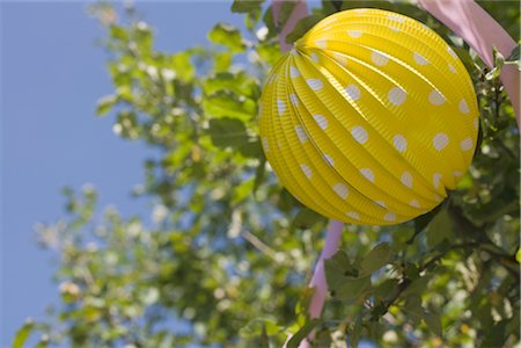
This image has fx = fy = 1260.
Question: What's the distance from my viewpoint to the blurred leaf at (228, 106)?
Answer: 159.9 centimetres, roughly.

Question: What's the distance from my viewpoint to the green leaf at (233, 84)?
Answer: 164.9 centimetres, roughly.

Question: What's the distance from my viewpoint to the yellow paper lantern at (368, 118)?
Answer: 120.6 centimetres, roughly.

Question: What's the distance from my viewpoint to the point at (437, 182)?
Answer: 123.5 centimetres, roughly.

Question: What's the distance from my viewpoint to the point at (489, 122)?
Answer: 138.3 centimetres, roughly.

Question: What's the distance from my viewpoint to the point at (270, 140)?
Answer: 126.4 centimetres, roughly.

